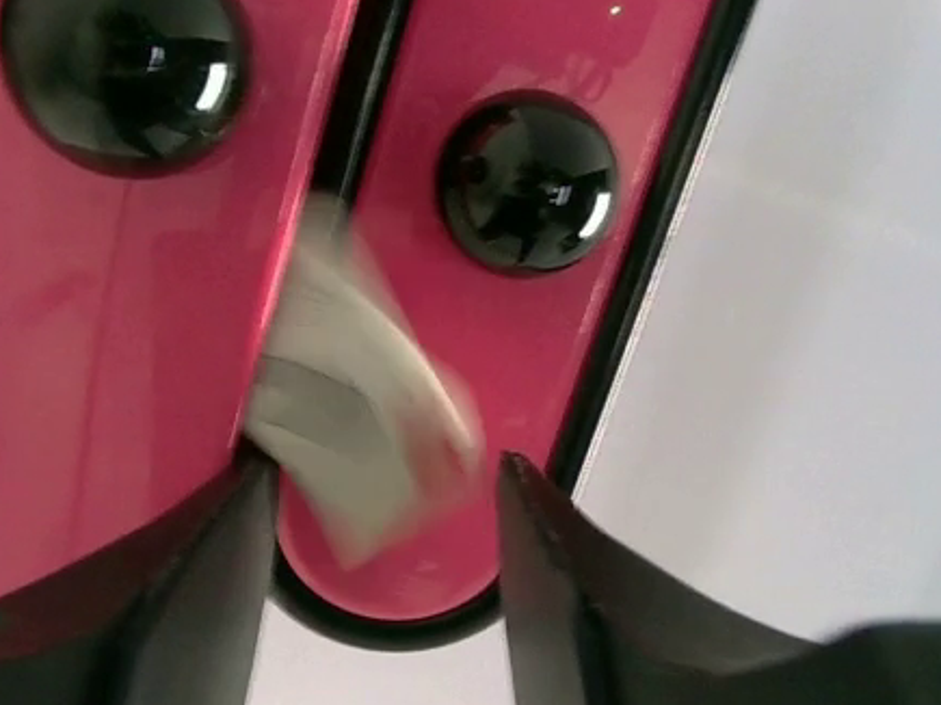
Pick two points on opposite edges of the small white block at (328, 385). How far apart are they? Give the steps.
Physical size ≈ 3.2 cm
Opposite edges: (250, 438), (411, 331)
Size in pixels = √((411 − 250)² + (438 − 331)²) = 193 px
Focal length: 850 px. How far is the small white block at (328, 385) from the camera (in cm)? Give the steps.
Distance = focal length × physical size ÷ size in pixels = 850 × 3.2 ÷ 193 = 14.1 cm
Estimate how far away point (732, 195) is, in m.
0.395
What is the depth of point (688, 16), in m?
0.146
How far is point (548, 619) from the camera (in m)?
0.093
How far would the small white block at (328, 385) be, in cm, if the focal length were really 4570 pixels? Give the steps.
Distance = focal length × physical size ÷ size in pixels = 4570 × 3.2 ÷ 193 = 75.8 cm
